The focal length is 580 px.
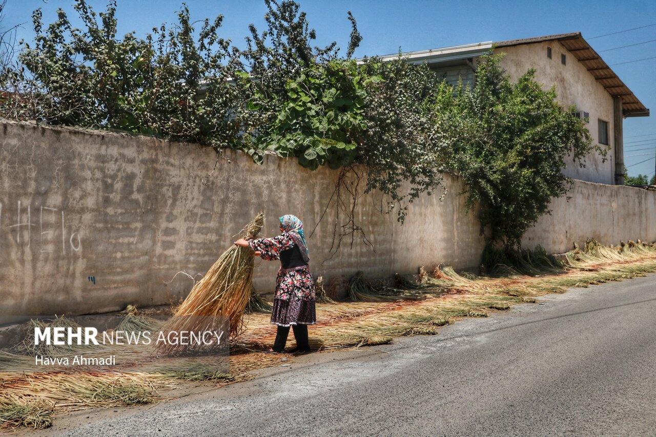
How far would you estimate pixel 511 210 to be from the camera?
14047 millimetres

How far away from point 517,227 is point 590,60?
1182 cm

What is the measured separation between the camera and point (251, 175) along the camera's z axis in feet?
27.9

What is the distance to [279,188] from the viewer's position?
29.4 ft

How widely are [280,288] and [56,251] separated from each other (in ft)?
8.05

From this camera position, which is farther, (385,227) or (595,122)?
(595,122)

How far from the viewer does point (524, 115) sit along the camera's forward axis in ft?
47.6

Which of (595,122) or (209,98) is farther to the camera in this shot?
(595,122)

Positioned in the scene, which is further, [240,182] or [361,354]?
[240,182]

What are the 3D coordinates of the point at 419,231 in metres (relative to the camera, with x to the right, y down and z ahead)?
(1.91, 0.28, 12.09)

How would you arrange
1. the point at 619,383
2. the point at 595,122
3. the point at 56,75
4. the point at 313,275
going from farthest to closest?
the point at 595,122, the point at 313,275, the point at 56,75, the point at 619,383

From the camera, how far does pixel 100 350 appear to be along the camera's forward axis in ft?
18.8

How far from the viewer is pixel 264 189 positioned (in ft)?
28.6

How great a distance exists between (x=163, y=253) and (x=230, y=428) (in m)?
3.89

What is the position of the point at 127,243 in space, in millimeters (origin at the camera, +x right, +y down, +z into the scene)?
(-2378, 292, 6902)

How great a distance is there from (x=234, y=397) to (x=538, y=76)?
18.8m

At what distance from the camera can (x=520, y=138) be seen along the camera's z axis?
14297 millimetres

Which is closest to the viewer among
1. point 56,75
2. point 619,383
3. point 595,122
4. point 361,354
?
point 619,383

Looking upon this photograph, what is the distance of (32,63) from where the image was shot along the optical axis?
7133 mm

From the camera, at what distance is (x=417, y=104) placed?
38.1 feet

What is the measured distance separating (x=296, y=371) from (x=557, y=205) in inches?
580

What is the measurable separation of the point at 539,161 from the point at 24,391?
13009 millimetres

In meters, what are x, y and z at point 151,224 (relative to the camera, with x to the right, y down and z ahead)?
(-2.18, 0.08, 7.16)
